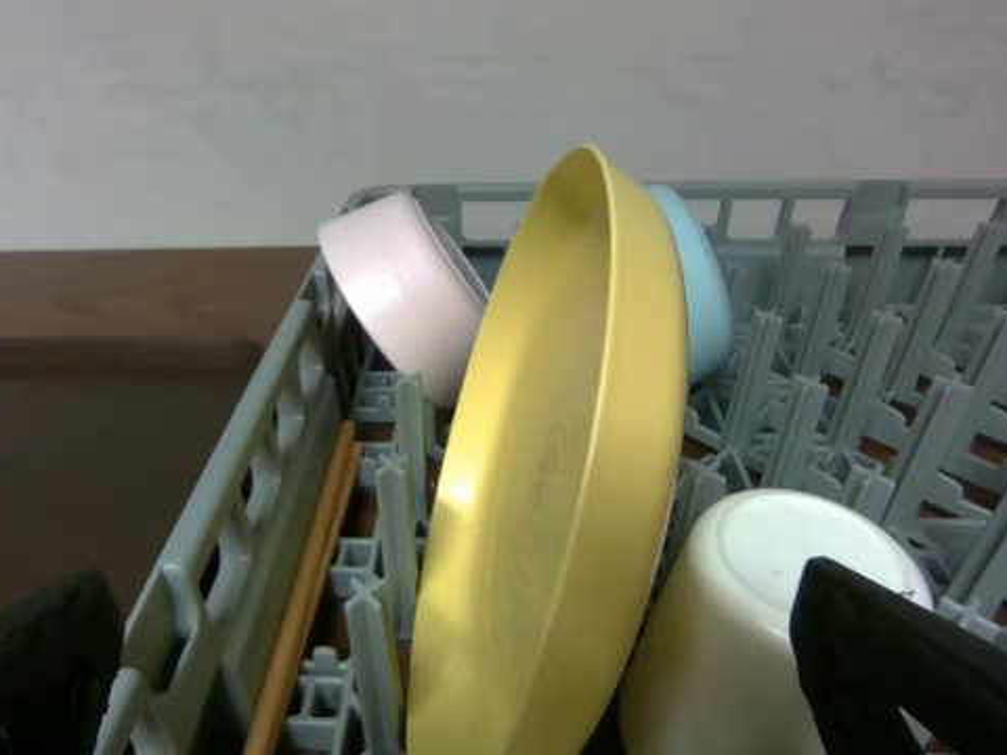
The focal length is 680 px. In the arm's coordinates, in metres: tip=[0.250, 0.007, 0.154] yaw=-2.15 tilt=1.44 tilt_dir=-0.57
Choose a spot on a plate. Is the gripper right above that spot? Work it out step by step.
Plate: pixel (554, 462)
Where the gripper would land: below the picture
Error right in the picture: about 0.032 m
Error up in the picture: about 0.114 m
Picture right, in the arm's axes = (cos(yaw), sin(yaw)) = (cos(-2.15), sin(-2.15)) = (-0.547, -0.837)
Picture up, in the arm's axes = (-sin(yaw), cos(yaw)) = (0.837, -0.547)
Move = error right * picture right + error up * picture up = 0.032 * (-0.547, -0.837) + 0.114 * (0.837, -0.547) = (0.078, -0.089) m
Target = tip + move = (0.250, 0.007) + (0.078, -0.089) = (0.328, -0.082) m
Length of the move = sqrt(0.078^2 + (-0.089)^2) = 0.118 m
Lined up (within 0.02 m)? 0.118 >= 0.02, so no
